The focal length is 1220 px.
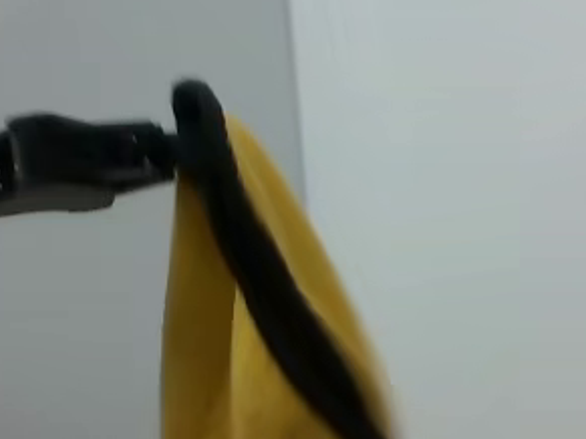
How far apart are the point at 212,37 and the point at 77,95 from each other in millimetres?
121

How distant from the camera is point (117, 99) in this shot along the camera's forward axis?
0.85 meters

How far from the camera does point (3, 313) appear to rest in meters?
0.78

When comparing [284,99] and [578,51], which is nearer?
[578,51]

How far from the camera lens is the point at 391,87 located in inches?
34.47

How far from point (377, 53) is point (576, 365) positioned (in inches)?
11.00

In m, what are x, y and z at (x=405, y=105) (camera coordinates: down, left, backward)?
(-0.080, -0.079, -0.863)

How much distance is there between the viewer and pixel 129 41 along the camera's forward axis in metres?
0.86

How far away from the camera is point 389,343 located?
0.86 metres

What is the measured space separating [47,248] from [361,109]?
25.1cm

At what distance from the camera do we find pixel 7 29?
81.0 centimetres

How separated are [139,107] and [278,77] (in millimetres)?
125

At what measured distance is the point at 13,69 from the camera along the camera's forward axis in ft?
2.65

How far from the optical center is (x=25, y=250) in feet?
2.62

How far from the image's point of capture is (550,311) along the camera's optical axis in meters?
0.76

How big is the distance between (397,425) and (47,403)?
9.48 inches

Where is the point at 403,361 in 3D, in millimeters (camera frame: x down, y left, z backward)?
(99, -77, -845)

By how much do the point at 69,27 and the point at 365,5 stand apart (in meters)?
0.22

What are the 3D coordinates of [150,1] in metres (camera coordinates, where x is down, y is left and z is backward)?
(-0.154, 0.101, -0.874)
